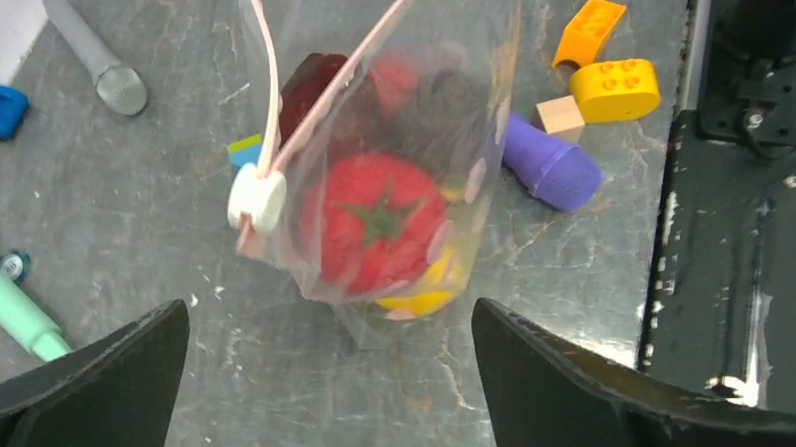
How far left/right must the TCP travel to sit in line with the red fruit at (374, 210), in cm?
right by 2.0
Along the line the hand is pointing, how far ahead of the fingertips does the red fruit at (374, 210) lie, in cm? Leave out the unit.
8.3
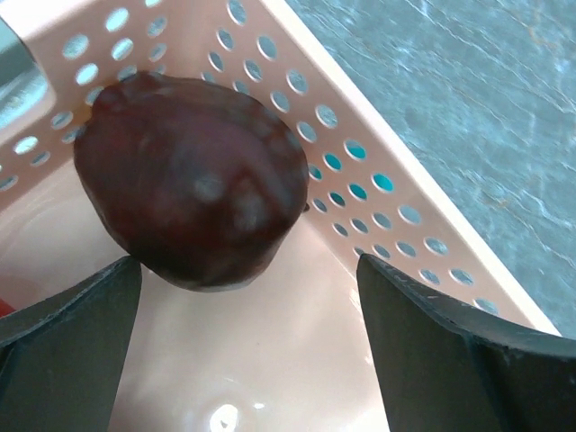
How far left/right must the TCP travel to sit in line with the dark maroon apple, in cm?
left by 1.8
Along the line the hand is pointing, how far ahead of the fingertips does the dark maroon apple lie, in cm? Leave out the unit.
1.0
